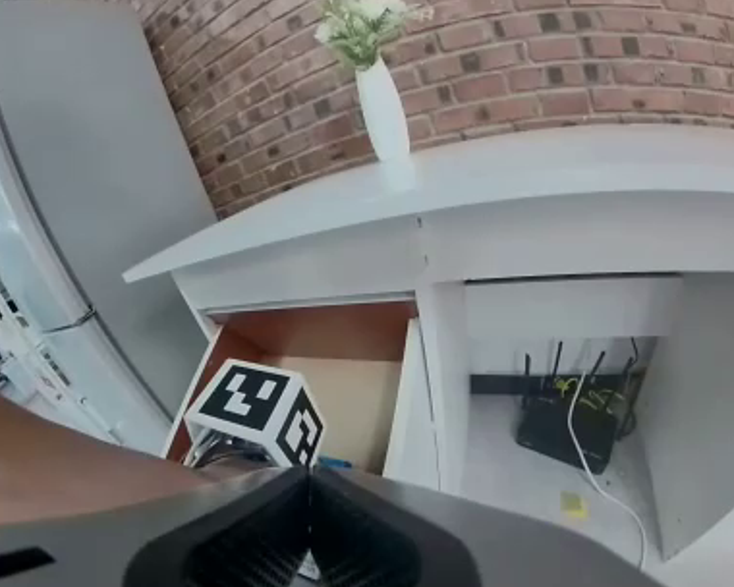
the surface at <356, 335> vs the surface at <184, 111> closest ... The surface at <356, 335>.
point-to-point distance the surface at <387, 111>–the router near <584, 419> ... 0.889 meters.
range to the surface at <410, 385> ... 0.241 meters.
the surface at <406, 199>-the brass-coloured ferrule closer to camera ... No brass-coloured ferrule visible.
